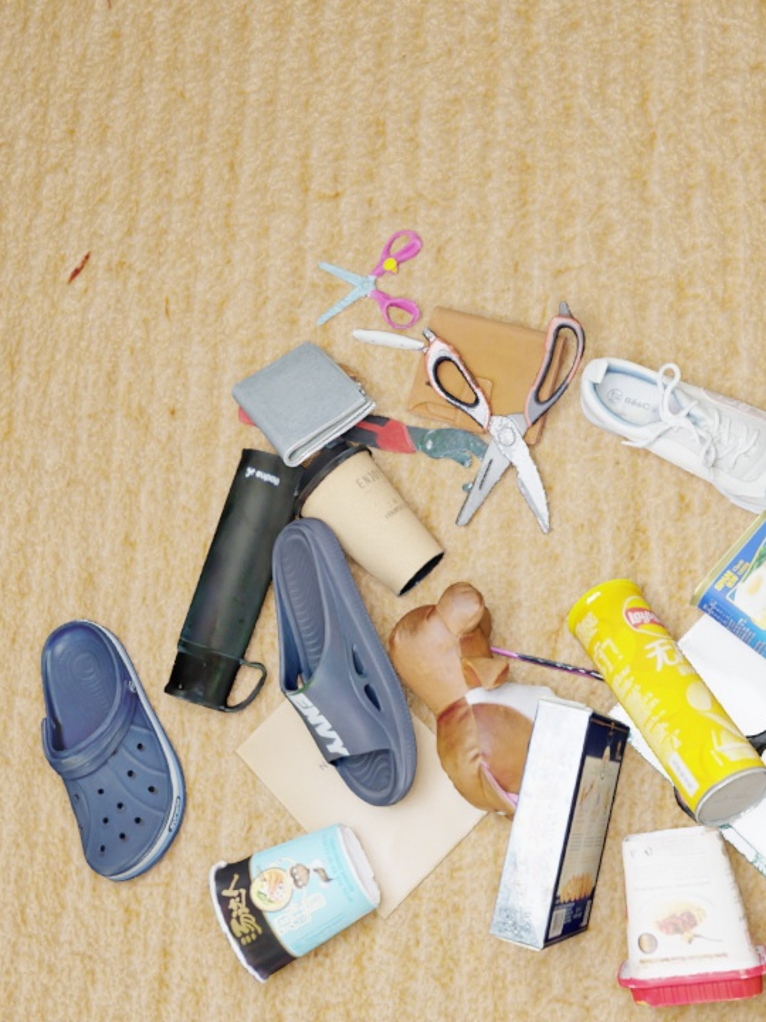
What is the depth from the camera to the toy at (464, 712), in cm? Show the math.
Opposite edges: (399, 619), (518, 799)
True size across the line of sight: about 18.3 cm
Apparent size = sqrt((518 - 399)^2 + (799 - 619)^2) = 216 px
Focal length: about 1300 px
Distance = focal length * true size / apparent size = 1300 * 18.3 / 216 = 110.1 cm
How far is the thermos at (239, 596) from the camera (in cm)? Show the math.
Opposite edges: (279, 458), (208, 708)
True size across the line of sight: about 24.6 cm
Apparent size = sqrt((279 - 208)^2 + (708 - 458)^2) = 260 px
Distance = focal length * true size / apparent size = 1300 * 24.6 / 260 = 123.0 cm
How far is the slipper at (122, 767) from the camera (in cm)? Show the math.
Opposite edges: (59, 626), (153, 866)
True size across the line of sight: about 24.0 cm
Apparent size = sqrt((153 - 59)^2 + (866 - 626)^2) = 258 px
Distance = focal length * true size / apparent size = 1300 * 24.0 / 258 = 120.9 cm
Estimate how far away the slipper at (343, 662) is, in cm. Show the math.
Opposite edges: (278, 536), (394, 803)
True size across the line of sight: about 25.7 cm
Apparent size = sqrt((394 - 278)^2 + (803 - 536)^2) = 291 px
Distance = focal length * true size / apparent size = 1300 * 25.7 / 291 = 114.8 cm
